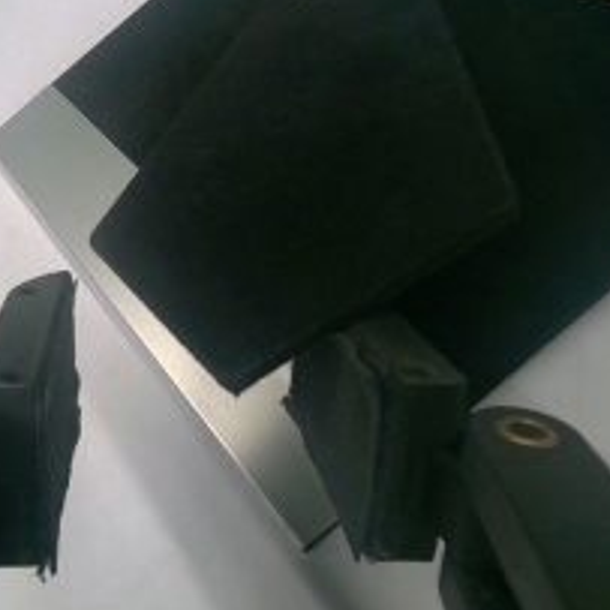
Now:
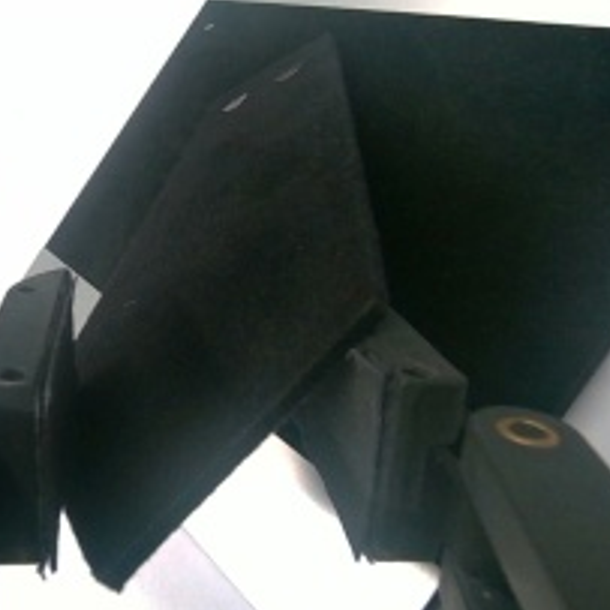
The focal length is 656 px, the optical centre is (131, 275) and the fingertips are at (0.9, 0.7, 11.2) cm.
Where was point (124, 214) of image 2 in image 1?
[153, 74]
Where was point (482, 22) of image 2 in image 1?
out of view
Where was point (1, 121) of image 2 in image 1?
out of view
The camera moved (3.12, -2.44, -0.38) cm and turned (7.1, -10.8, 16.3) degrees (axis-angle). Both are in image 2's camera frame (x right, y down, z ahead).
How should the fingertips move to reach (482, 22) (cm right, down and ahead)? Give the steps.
Same point in image 1: out of view, so can't triangulate
Depth ≈ 15.0 cm
Right of the camera = (x - centre x) * depth / focal length = (482 - 131) * 15.0 / 656 = 8.0 cm
Down from the camera = (y - centre y) * depth / focal length = (22 - 275) * 15.0 / 656 = -5.8 cm
From the fingertips = (right, down, depth) - fingertips = (8.0, -5.8, 15.0) - (0.9, 0.7, 11.2) = (7.1, -6.5, 3.8) cm
Between the fingers? no
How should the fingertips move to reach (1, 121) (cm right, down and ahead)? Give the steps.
Same point in image 1: out of view, so can't triangulate
Depth ≈ 30.1 cm
Right of the camera = (x - centre x) * depth / focal length = (1 - 131) * 30.1 / 656 = -6.0 cm
Down from the camera = (y - centre y) * depth / focal length = (121 - 275) * 30.1 / 656 = -7.1 cm
From the fingertips = (right, down, depth) - fingertips = (-6.0, -7.1, 30.1) - (0.9, 0.7, 11.2) = (-6.9, -7.8, 18.9) cm
Between the fingers? no
